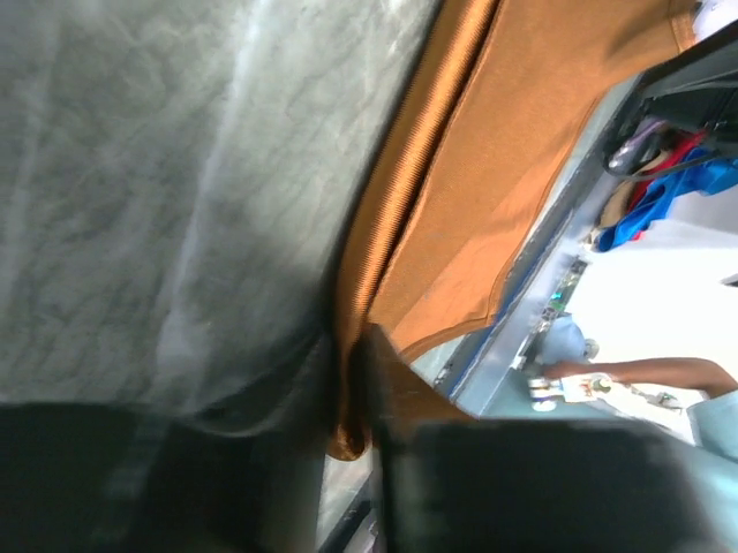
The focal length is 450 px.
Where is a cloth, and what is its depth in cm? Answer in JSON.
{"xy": [710, 177], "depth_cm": 83.1}
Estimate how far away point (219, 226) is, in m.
0.09
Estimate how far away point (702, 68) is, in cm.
20.3
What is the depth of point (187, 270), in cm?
8.9
